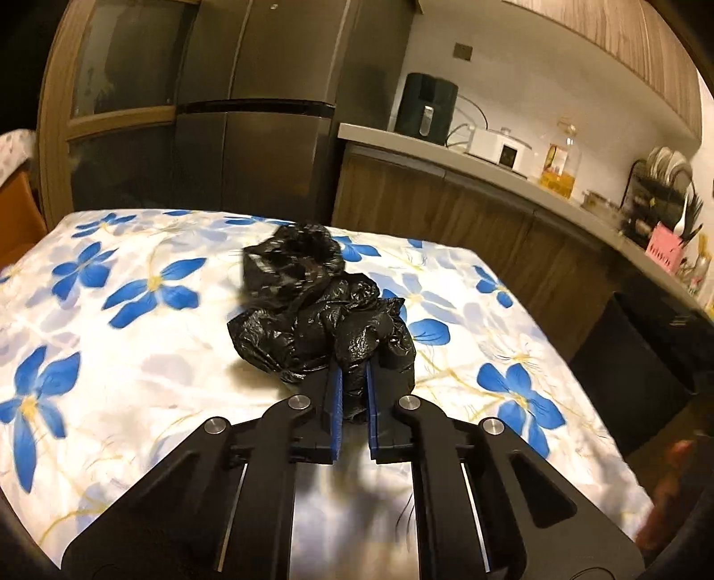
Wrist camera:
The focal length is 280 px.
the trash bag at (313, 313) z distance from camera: 13 cm
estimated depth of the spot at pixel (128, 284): 18 cm
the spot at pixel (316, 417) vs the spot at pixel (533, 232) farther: the spot at pixel (533, 232)
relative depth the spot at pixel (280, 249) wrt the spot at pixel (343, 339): 9 cm
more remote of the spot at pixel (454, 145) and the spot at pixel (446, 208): the spot at pixel (454, 145)
